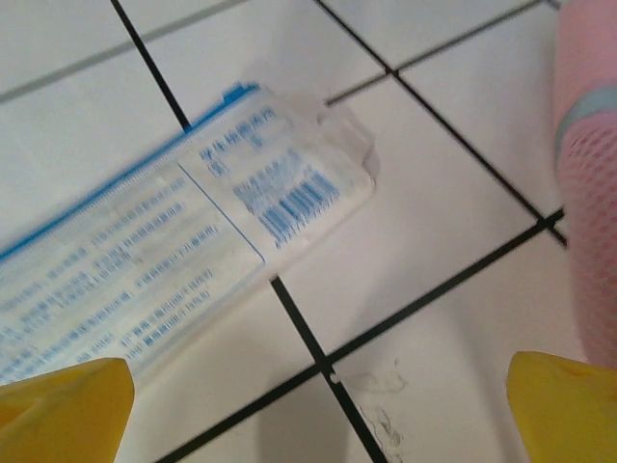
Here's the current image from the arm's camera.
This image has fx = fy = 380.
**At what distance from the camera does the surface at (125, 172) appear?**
~17.0cm.

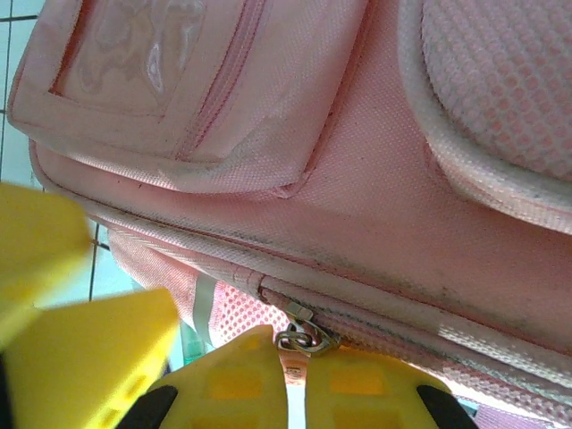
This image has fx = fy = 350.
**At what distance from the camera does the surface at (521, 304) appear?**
~7.0cm.

